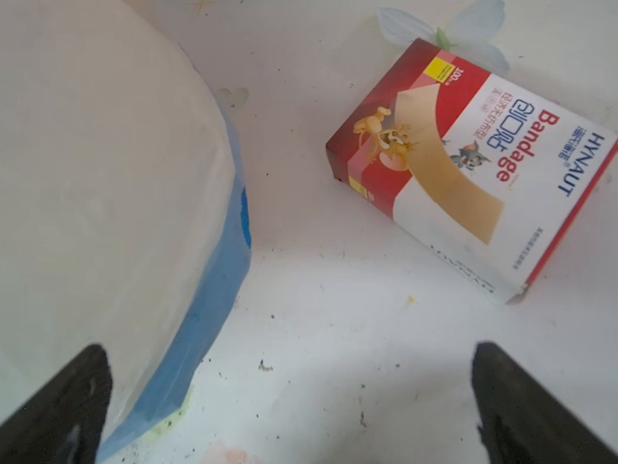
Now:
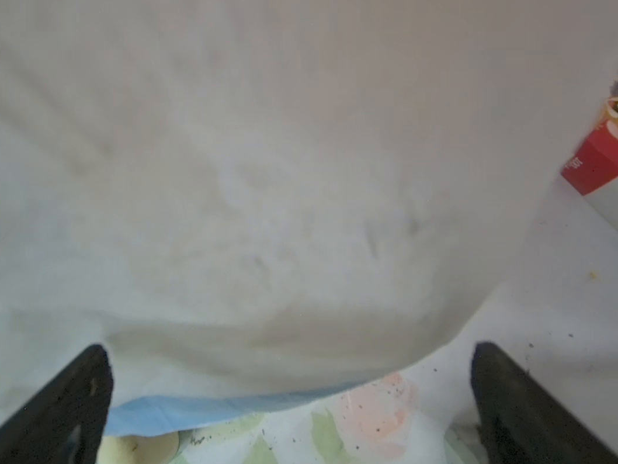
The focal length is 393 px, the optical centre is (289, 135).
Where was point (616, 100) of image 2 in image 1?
[386, 132]
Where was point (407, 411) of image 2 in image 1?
out of view
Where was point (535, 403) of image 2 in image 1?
on the gripper
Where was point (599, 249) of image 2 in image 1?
[415, 271]
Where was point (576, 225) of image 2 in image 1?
[393, 253]
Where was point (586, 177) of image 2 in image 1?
[383, 206]
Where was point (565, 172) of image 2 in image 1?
[375, 205]
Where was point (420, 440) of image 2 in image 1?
out of view
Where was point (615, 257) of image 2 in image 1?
[430, 275]
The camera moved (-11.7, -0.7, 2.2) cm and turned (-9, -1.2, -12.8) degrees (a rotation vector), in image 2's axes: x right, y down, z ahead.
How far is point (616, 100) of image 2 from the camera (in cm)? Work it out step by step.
In image 1: (386, 132)
Lens distortion: small
With the camera's turn undone = (386, 132) rotated by (9, 1.2, 12.8) degrees = (401, 93)
Disparity in x = 401 - 616 = -215 px
Pixels from centre = 401 - 289 = 112 px
Depth = (focal length * move right - pixels from centre * move ahead) / disparity = (393 * (-11.7) - 112 * 2.2) / (-215) = (-4598.1 - 246.4) / (-215) = -4844.5 / (-215) = 22.5 cm
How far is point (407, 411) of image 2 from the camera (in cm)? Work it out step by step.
In image 1: out of view, so can't triangulate
Depth ~ 22.3 cm
